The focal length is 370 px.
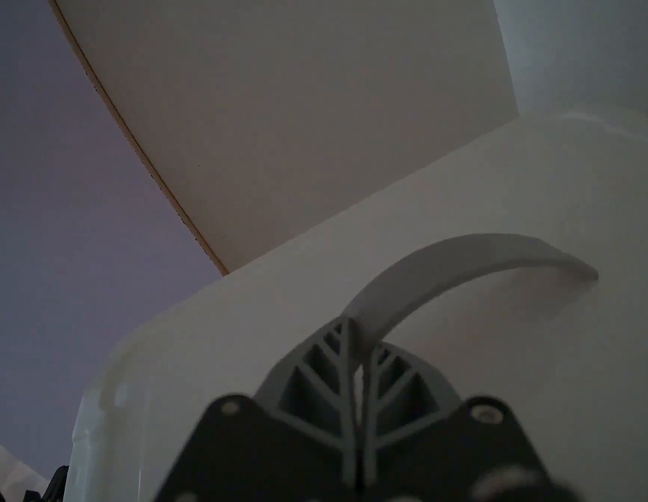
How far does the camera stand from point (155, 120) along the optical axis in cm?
40.0

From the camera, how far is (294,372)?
0.315 feet

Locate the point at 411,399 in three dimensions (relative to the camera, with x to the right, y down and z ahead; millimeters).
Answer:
(22, 38, 90)

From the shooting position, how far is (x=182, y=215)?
1.472ft

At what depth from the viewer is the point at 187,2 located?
35.9cm

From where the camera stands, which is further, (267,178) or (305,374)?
(267,178)

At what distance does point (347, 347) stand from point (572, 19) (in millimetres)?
484

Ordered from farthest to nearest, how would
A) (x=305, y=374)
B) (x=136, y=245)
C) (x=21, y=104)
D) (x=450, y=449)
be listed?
(x=136, y=245)
(x=21, y=104)
(x=305, y=374)
(x=450, y=449)

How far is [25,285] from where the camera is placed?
0.431 m

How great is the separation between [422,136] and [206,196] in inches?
11.94

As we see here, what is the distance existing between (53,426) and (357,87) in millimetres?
681

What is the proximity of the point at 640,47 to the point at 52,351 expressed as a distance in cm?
81.7

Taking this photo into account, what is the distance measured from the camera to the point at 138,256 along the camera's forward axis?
1.511 ft

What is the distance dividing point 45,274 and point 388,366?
0.494 meters

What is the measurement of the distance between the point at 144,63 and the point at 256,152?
15.5cm

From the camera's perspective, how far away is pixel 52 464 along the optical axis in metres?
0.556

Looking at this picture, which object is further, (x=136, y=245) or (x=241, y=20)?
(x=136, y=245)

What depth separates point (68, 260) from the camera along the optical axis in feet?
1.434

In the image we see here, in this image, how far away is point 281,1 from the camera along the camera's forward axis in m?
0.383

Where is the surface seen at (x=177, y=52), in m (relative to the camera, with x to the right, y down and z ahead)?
(-0.163, -0.214, 0.378)

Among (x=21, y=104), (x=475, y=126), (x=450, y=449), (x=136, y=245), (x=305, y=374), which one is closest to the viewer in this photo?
(x=450, y=449)

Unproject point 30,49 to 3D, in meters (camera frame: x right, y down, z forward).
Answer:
(-0.313, -0.206, 0.330)

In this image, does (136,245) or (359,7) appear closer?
(359,7)
